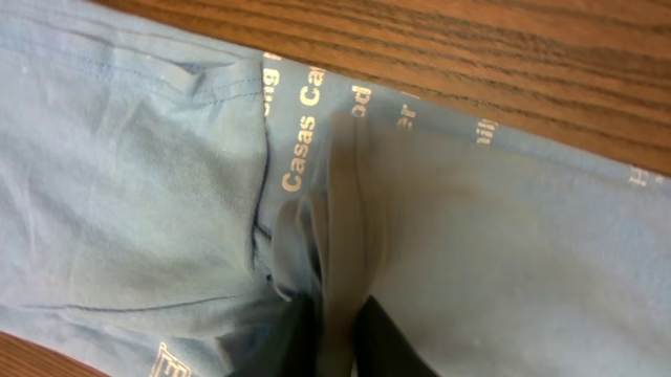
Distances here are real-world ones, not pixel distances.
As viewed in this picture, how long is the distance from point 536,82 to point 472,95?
0.087 feet

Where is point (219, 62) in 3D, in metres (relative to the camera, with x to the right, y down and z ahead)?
(-0.052, -0.057, 0.156)

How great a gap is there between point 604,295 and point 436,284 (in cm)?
6.6

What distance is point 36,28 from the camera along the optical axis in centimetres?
16.4

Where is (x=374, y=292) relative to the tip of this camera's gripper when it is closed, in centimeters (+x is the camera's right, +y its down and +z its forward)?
(1.7, 0.8, 4.4)

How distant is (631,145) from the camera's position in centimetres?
14.0

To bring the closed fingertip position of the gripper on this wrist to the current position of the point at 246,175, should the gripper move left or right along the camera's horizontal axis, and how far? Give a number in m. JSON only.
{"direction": "left", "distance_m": 0.037}

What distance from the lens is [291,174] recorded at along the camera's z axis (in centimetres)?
15.1

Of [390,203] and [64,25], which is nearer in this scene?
[390,203]

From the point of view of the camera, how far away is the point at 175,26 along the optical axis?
0.157 meters

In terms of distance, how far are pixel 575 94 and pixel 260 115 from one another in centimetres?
13.5

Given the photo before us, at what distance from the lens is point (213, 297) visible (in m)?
0.149

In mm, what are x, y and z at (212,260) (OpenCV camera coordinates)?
(-52, 32, 148)

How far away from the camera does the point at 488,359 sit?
0.458ft

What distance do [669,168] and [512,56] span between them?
0.079 metres

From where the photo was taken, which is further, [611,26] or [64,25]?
[64,25]

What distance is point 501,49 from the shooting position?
14.3 cm

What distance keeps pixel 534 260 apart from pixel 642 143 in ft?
0.218

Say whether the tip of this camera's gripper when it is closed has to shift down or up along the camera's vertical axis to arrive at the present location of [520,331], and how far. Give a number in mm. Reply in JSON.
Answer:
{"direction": "down", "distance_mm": 24}

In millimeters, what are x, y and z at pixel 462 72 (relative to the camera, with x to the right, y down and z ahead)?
(56, -49, 145)

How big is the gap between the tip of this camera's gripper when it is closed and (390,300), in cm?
5.2

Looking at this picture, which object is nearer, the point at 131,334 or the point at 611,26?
the point at 611,26

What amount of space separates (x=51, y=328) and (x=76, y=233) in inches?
2.14

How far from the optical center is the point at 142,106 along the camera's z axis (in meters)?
0.156

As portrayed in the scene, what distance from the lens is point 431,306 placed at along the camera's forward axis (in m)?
0.139
